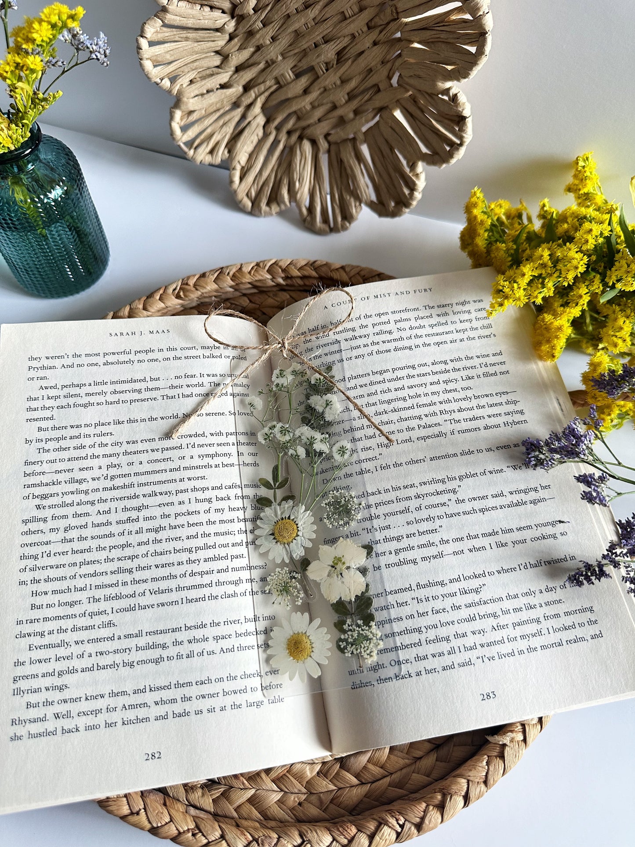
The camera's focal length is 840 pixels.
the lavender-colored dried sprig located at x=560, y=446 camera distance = 407 millimetres.
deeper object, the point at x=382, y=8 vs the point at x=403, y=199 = The point at x=403, y=199.
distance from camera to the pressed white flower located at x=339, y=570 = 389 millimetres.
